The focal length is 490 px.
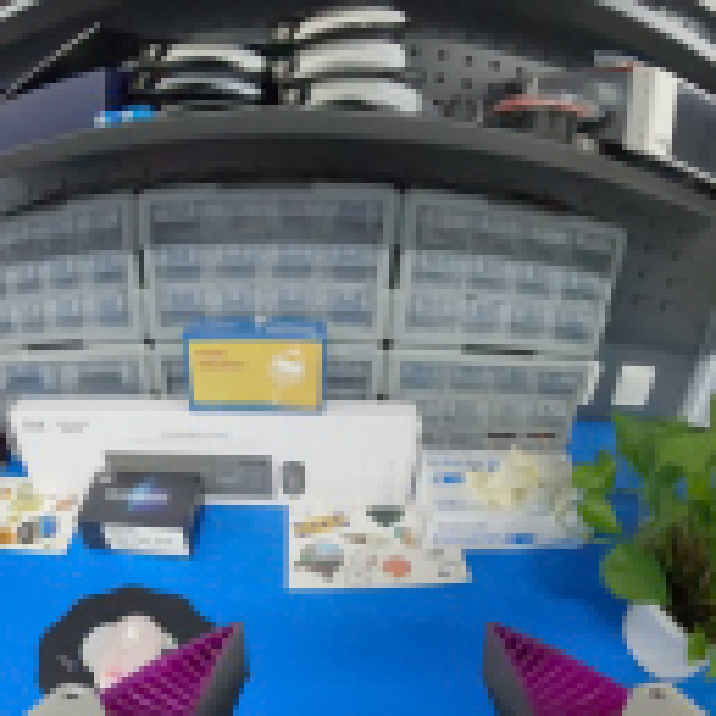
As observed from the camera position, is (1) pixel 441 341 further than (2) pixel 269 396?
Yes

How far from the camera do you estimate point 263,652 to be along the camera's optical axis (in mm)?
408

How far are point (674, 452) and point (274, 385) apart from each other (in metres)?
0.421

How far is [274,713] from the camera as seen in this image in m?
0.347

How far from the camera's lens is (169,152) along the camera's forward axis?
0.612 m

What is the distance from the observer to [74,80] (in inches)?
13.96

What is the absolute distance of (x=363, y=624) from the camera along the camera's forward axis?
44.8 centimetres

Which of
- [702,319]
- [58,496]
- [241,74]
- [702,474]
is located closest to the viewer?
[702,474]

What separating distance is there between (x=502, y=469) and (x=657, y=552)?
210 millimetres

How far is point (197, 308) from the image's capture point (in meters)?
0.554

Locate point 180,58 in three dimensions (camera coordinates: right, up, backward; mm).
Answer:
(-174, 315, -396)

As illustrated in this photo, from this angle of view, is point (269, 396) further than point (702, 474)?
Yes

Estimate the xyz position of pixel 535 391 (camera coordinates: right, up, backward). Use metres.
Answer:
(0.242, -0.039, -0.634)

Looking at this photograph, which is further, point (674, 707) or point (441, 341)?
point (441, 341)

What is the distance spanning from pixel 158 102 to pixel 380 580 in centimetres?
57.5

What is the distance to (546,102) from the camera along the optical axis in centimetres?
33.9

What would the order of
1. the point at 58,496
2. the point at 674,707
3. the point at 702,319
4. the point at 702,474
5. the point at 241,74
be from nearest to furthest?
the point at 674,707 → the point at 702,474 → the point at 241,74 → the point at 58,496 → the point at 702,319

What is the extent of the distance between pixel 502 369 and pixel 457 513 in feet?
0.659

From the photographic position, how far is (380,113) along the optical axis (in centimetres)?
34.0

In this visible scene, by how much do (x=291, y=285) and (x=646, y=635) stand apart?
55.3cm

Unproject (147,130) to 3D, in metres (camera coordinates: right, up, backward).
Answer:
(-0.164, 0.189, -0.330)

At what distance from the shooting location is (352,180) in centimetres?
65.1

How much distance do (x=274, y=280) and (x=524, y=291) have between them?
0.976 feet
